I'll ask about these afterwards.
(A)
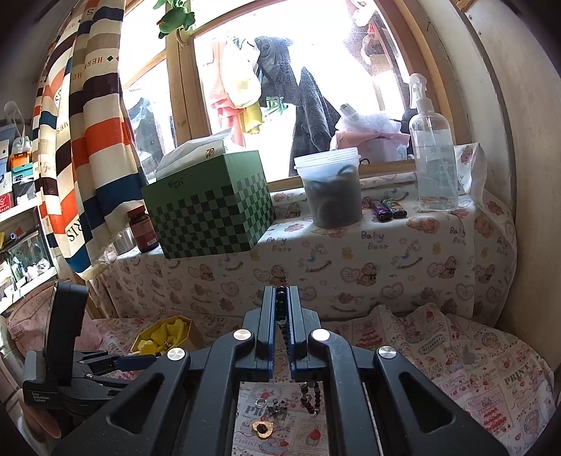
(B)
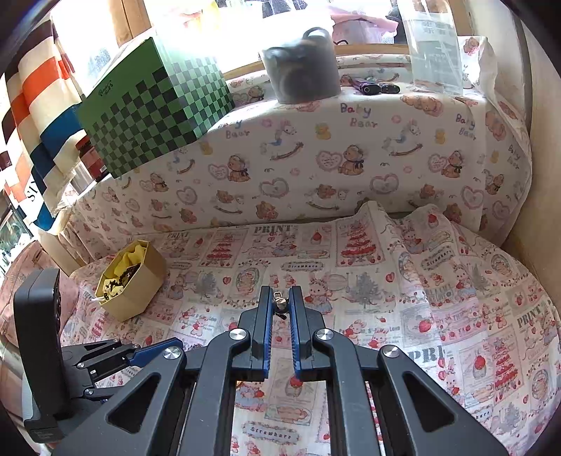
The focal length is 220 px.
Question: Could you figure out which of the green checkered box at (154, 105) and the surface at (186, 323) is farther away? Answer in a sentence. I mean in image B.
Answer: Between the green checkered box at (154, 105) and the surface at (186, 323), the greater distance from the camera belongs to the surface at (186, 323).

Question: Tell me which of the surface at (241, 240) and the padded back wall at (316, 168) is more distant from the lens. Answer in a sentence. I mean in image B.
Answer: Measured from the camera, the farther of the surface at (241, 240) and the padded back wall at (316, 168) is the surface at (241, 240).

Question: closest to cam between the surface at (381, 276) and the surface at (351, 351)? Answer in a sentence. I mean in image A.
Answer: The nearer to the camera, of the surface at (381, 276) and the surface at (351, 351), is the surface at (351, 351).

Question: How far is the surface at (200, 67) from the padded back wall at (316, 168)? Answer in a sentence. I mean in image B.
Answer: The 3D distance between the surface at (200, 67) and the padded back wall at (316, 168) comes to 0.194 m.

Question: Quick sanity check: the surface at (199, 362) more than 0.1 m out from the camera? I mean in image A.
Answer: no

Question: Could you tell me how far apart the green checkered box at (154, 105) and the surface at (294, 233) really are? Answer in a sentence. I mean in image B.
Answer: The green checkered box at (154, 105) and the surface at (294, 233) are 0.226 m apart.

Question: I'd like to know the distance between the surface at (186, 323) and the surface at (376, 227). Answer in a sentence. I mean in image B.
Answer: The 3D distance between the surface at (186, 323) and the surface at (376, 227) comes to 0.231 m.

